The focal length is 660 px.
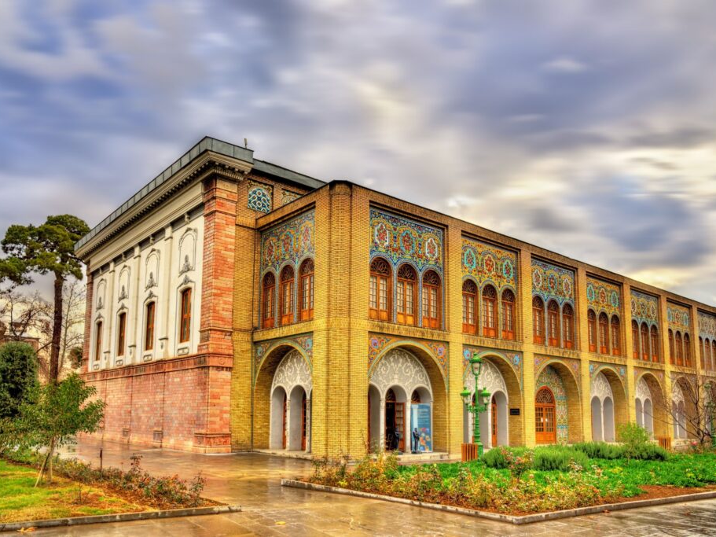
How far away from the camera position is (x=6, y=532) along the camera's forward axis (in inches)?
352

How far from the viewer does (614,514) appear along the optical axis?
434 inches

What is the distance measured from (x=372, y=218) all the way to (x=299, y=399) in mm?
7319

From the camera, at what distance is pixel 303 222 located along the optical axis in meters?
23.5

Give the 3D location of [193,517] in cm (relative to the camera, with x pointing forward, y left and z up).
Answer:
(1020, 253, -384)

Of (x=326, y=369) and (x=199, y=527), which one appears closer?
(x=199, y=527)

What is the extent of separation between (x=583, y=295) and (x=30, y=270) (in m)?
34.1

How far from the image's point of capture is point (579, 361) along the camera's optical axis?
30.6 m

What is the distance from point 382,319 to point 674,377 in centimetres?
2351

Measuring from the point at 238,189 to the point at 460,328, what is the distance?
10.2 meters

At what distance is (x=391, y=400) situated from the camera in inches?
925

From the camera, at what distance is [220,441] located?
76.4ft

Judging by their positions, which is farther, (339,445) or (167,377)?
(167,377)

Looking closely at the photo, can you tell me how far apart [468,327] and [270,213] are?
8873 millimetres

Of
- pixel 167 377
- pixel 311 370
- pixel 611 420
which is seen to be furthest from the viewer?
pixel 611 420

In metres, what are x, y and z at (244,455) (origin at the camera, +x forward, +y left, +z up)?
(22.74, 3.92, -6.44)

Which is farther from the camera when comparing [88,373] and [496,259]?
[88,373]

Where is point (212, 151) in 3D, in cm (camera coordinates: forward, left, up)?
(2490, 547, 441)

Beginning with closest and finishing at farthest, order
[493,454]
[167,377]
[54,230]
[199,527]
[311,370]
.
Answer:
[199,527], [493,454], [311,370], [167,377], [54,230]

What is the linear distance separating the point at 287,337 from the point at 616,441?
18.9 m

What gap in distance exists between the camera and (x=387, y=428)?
928 inches

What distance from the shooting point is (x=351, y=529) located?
9505 mm

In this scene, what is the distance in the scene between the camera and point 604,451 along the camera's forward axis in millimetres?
20202
